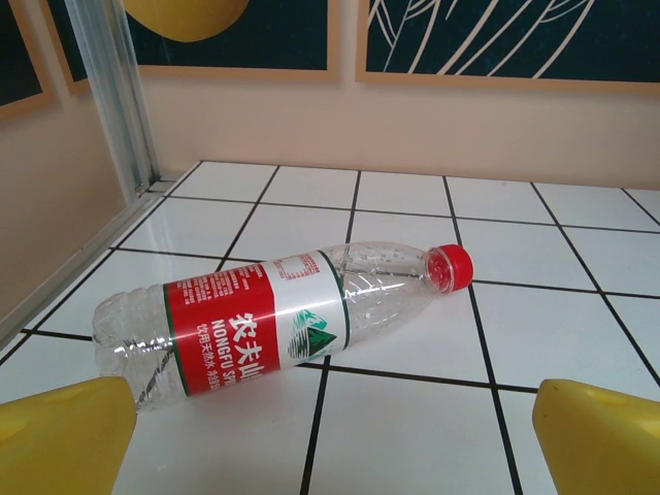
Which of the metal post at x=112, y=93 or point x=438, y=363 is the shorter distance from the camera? point x=438, y=363
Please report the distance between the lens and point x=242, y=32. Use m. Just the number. 0.429
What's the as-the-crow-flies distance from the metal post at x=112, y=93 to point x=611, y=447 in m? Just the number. 0.519
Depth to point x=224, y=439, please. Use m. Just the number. 0.209
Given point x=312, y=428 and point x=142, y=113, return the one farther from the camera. point x=142, y=113
